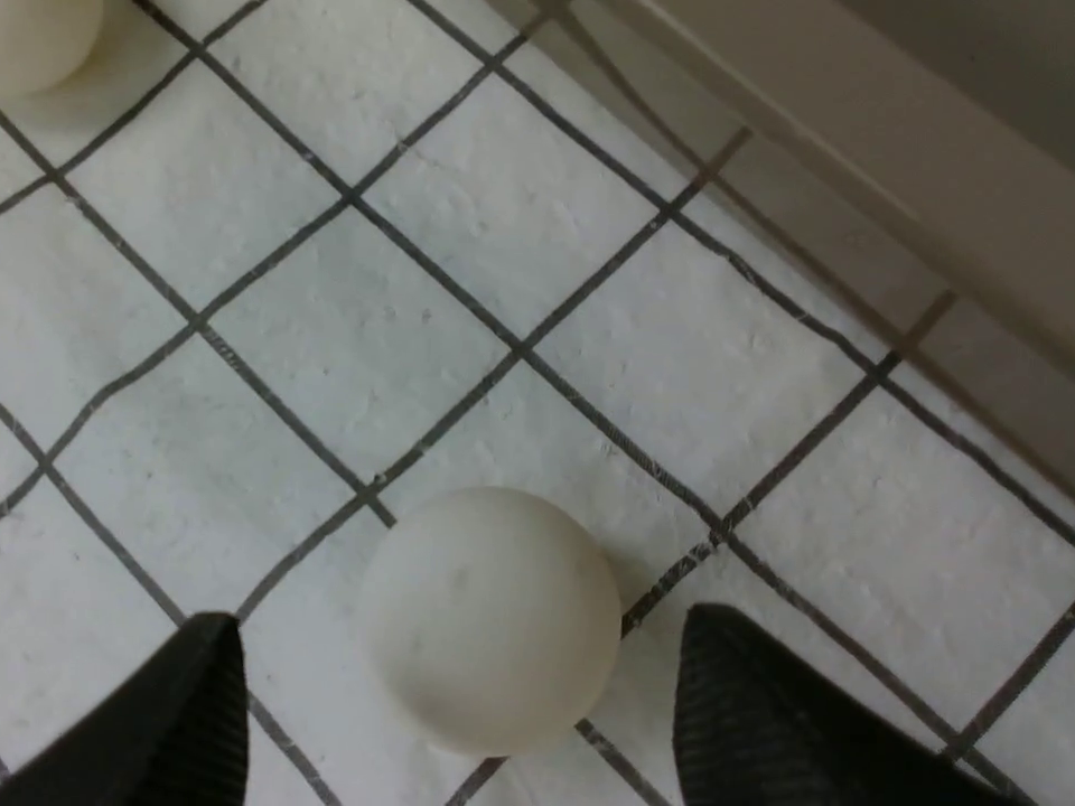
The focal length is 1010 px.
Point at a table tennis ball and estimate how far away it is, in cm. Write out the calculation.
Position in the image: (488, 606)
Opposite edges: (433, 501), (548, 739)
Apparent size = sqrt((548 - 433)^2 + (739 - 501)^2) = 264 px
Physical size: about 3.8 cm
Depth = focal length * physical size / apparent size = 1010 * 3.8 / 264 = 14.5 cm
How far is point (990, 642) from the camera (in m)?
0.164
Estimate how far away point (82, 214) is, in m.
0.205
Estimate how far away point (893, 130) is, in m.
0.096
